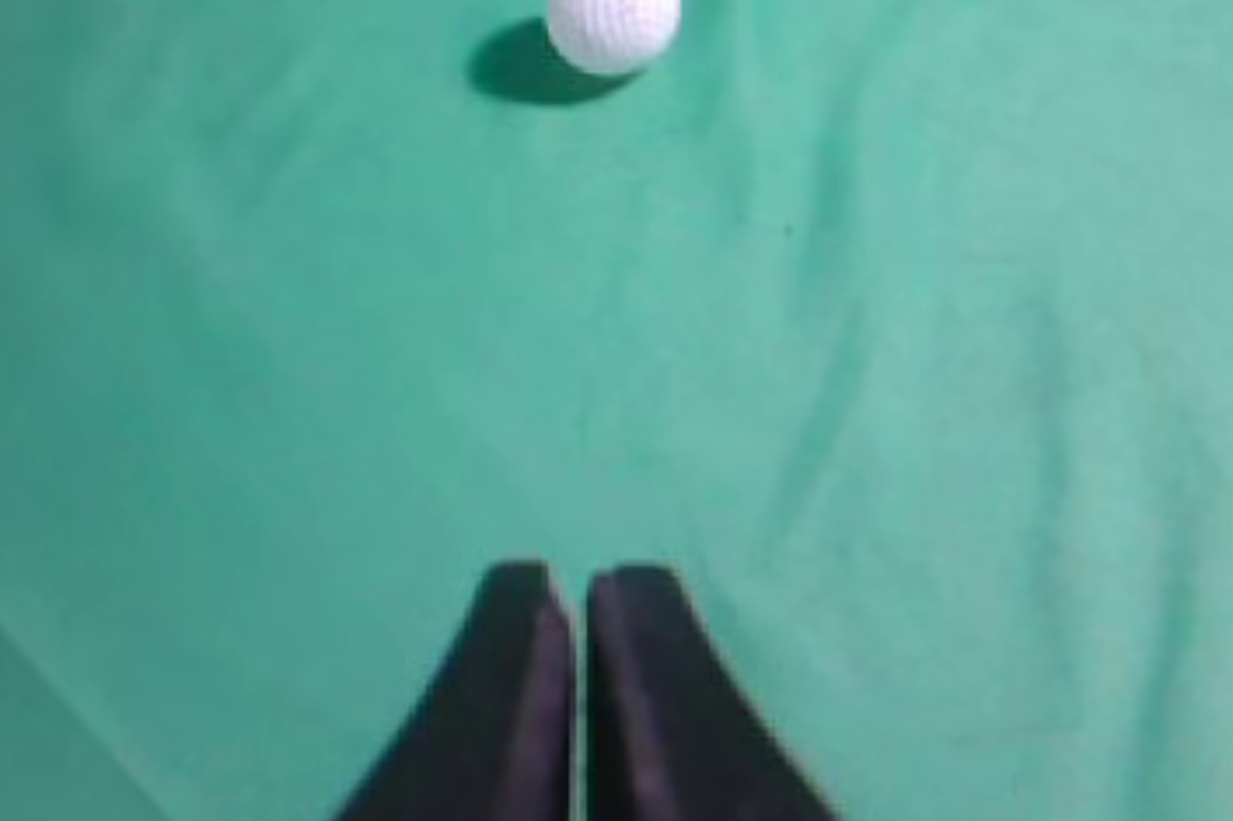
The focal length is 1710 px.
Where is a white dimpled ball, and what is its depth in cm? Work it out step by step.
Position in the image: (613, 5)
Edge pixels: (550, 5), (679, 5)
Apparent size = 679 − 550 = 129 px
True size ≈ 3.7 cm
Depth = focal length × true size ÷ apparent size = 1710 × 3.7 ÷ 129 = 49.0 cm
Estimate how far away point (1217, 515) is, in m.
0.374
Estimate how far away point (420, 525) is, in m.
0.415
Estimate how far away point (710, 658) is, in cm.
10.0
